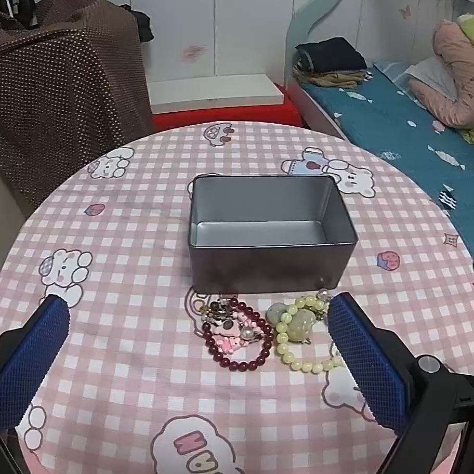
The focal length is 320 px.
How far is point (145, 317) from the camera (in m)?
0.282
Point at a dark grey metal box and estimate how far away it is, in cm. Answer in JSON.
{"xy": [259, 232], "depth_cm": 35.1}
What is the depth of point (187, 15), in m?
1.358
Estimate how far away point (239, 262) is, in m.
0.264
